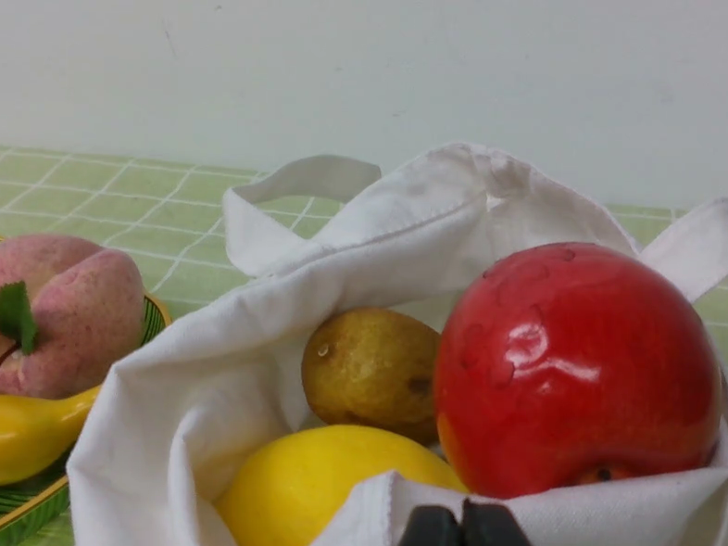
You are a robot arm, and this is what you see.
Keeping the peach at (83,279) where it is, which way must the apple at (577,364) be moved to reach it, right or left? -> Left.
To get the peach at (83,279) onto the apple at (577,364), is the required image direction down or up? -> Down.
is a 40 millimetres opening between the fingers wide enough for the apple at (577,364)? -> No.
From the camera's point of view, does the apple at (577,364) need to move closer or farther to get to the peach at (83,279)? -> Farther.
